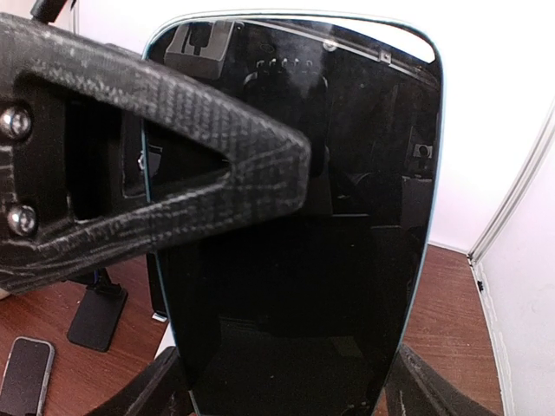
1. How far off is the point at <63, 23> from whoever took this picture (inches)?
21.0 inches
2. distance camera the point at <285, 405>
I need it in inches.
3.5 inches
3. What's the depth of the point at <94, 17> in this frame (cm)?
55.5 centimeters
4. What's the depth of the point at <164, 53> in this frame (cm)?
5.7 centimeters
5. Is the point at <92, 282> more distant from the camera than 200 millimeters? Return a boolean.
true
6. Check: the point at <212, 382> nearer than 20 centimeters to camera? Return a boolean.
true
